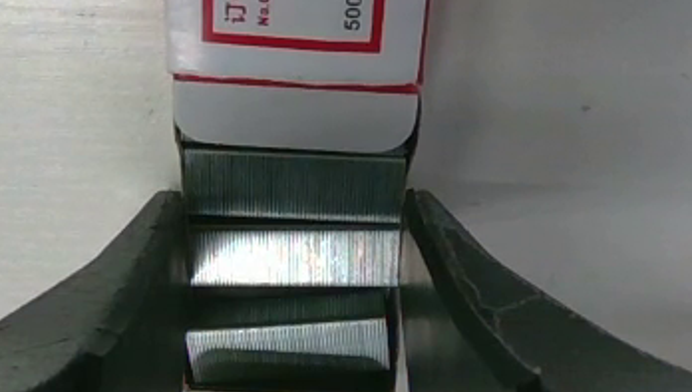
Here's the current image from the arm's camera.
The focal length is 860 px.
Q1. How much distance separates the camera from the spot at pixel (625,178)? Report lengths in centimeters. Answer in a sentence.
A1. The camera is separated from the spot at pixel (625,178) by 15.1 centimeters.

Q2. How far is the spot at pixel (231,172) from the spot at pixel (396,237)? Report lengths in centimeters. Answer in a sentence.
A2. Measured point to point, the spot at pixel (231,172) and the spot at pixel (396,237) are 3.0 centimeters apart.

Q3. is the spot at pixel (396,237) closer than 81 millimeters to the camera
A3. No.

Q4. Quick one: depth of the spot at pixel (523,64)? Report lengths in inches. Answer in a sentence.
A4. The z-distance from the camera to the spot at pixel (523,64) is 5.5 inches.

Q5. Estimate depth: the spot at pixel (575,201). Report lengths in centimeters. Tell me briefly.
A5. The depth of the spot at pixel (575,201) is 15.3 centimeters.

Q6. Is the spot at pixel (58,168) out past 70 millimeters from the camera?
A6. Yes.

